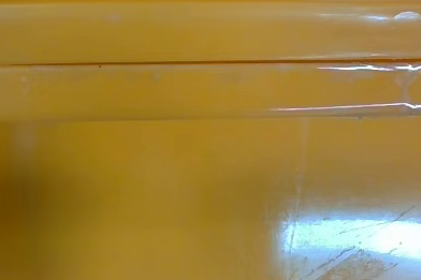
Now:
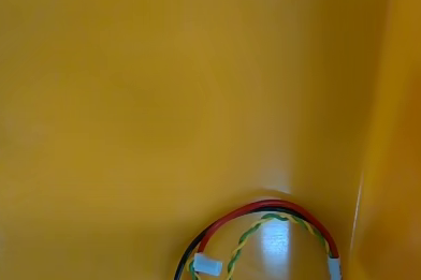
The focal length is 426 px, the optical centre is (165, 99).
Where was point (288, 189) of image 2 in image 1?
out of view
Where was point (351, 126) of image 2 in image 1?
out of view
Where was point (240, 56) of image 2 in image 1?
out of view
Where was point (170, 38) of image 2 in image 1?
out of view
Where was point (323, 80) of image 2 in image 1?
out of view
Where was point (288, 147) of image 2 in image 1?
out of view
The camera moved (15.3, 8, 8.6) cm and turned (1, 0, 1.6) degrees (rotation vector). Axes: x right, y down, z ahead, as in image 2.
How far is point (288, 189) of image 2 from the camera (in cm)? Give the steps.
In image 1: out of view, so can't triangulate
Depth ≈ 14.1 cm
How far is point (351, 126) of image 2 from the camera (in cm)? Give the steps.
In image 1: out of view, so can't triangulate
Depth ≈ 13.5 cm
